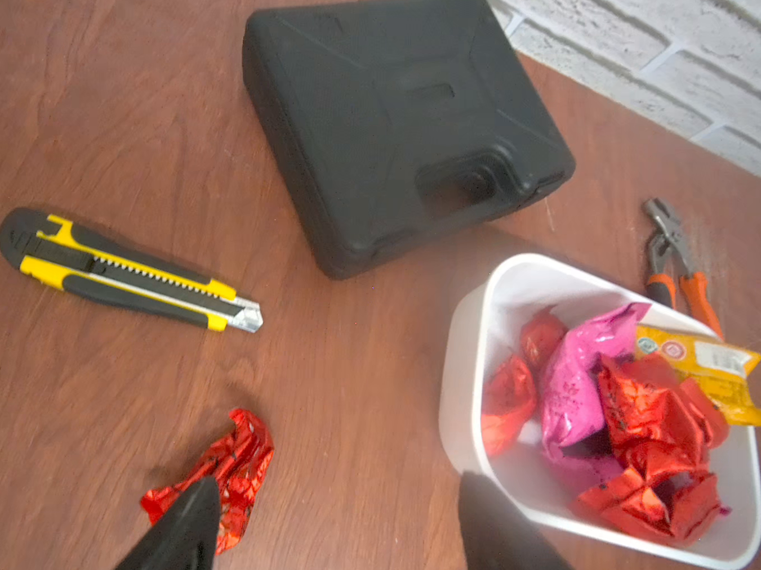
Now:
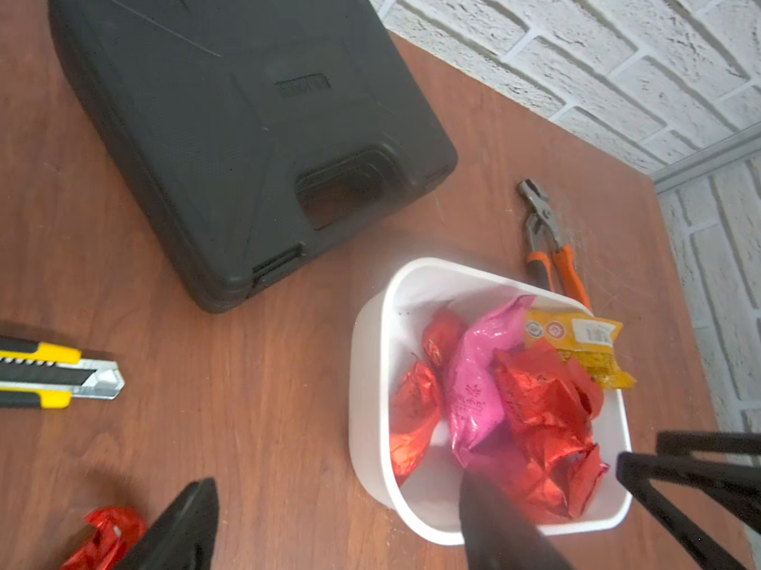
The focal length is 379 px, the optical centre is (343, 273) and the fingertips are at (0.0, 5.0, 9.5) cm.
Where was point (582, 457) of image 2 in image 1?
[693, 481]
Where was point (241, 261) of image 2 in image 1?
[366, 233]
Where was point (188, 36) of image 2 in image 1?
[341, 53]
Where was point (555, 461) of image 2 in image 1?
[659, 476]
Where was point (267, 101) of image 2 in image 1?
[399, 105]
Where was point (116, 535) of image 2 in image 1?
[250, 431]
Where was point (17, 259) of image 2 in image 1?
[200, 218]
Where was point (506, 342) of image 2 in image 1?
[612, 348]
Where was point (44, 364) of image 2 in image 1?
[211, 296]
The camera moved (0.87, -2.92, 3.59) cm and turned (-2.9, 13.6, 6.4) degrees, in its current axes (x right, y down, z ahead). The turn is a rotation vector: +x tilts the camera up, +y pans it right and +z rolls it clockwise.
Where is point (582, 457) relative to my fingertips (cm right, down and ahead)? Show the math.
Same point in image 1: (693, 481)
Lens distortion: small
With the camera's turn undone = (693, 481) rotated by (2.9, -13.6, -6.4) degrees = (564, 397)
Parallax in y = 397 − 457 = -60 px
Pixels from centre = 397 − 273 = 124 px
Depth = (focal length × move down − pixels from centre × move ahead) / parallax = (379 × (-2.92) − 124 × 3.59) / (-60) = (-1106.68 − 445.16) / (-60) = -1551.84 / (-60) = 25.9 cm
Right of the camera ≈ 16.4 cm
Down from the camera ≈ 11.8 cm
From the fingertips = (right, down, depth) − fingertips = (16.4, 11.8, 25.9) − (0.0, 5.0, 9.5) = (16.4, 6.8, 16.4) cm
Between the fingers? no
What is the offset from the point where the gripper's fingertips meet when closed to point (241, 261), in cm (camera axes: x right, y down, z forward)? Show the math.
Same point in image 1: (366, 233)
Lens distortion: small
With the camera's turn undone = (366, 233) rotated by (2.9, -13.6, -6.4) degrees = (269, 215)
Parallax in y = 215 − 261 = -46 px
Pixels from centre = 215 − 273 = -58 px
Depth = (focal length × move down − pixels from centre × move ahead) / parallax = (379 × (-2.92) − (-58) × 3.59) / (-46) = (-1106.68 − (-208.22)) / (-46) = -898.46 / (-46) = 19.5 cm
Right of the camera = (x − centre x) × depth / focal length = (241 − 343) × 19.5 / 379 = -5.2 cm
Down from the camera = (y − centre y) × depth / focal length = (261 − 273) × 19.5 / 379 = -0.6 cm
From the fingertips = (right, down, depth) − fingertips = (-5.2, -0.6, 19.5) − (0.0, 5.0, 9.5) = (-5.2, -5.6, 10.0) cm
Between the fingers? no
